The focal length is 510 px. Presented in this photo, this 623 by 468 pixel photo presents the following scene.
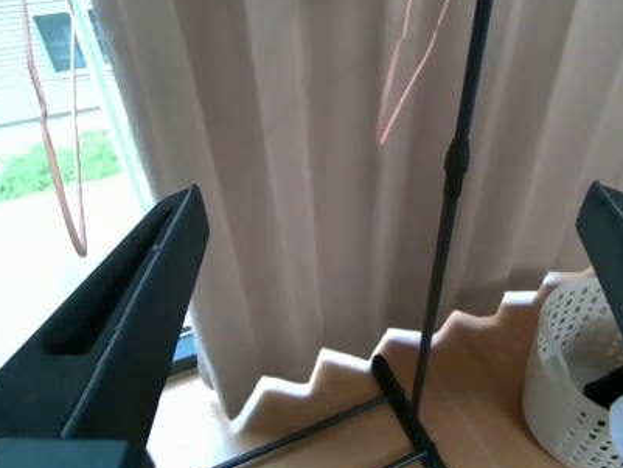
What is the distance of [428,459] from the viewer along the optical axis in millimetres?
1193

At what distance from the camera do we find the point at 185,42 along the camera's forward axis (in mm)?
712

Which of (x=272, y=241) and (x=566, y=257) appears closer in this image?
(x=272, y=241)

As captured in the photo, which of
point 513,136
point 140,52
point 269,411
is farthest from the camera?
point 269,411

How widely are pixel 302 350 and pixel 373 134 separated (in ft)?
1.95

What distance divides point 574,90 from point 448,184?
490 millimetres

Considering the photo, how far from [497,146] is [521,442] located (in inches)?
29.26

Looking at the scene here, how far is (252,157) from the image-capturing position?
854 millimetres

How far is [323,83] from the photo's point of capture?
82.9 centimetres

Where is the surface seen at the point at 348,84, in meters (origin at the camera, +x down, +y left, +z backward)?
(-0.249, -0.063, -0.838)

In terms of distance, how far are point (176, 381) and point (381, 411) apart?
547 mm

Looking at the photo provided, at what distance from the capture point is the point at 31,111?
3.042 feet

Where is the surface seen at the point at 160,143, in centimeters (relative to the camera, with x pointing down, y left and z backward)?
(-13.4, 22.2, -77.3)

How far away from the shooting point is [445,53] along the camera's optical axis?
875 mm

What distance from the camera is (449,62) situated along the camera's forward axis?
0.89 meters

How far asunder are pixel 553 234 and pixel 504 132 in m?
0.47

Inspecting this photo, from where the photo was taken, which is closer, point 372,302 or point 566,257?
point 372,302

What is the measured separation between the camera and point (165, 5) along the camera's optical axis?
66.3 cm

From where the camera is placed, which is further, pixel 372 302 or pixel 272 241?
pixel 372 302

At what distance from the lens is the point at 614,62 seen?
0.99m

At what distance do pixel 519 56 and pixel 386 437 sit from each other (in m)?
0.94

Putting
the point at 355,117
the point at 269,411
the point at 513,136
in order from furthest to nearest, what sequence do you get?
the point at 269,411, the point at 513,136, the point at 355,117

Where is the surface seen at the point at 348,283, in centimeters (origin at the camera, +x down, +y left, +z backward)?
(11.7, -9.0, -120.1)
